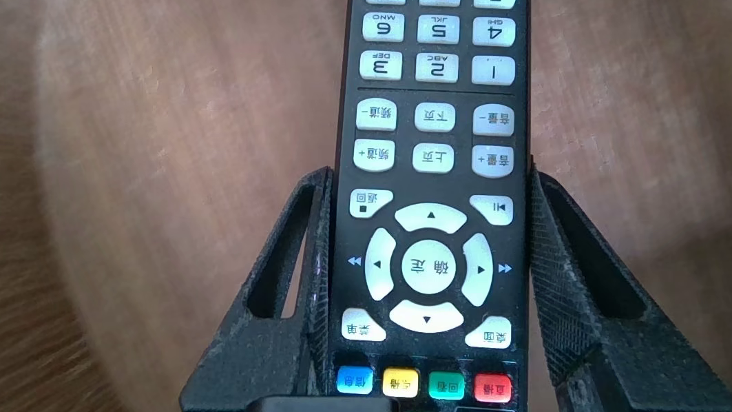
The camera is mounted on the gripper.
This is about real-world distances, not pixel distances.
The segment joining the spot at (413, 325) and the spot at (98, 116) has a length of 0.131 m.
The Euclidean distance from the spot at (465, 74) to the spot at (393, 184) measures 0.035 m.
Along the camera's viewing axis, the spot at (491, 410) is 0.101 m out.
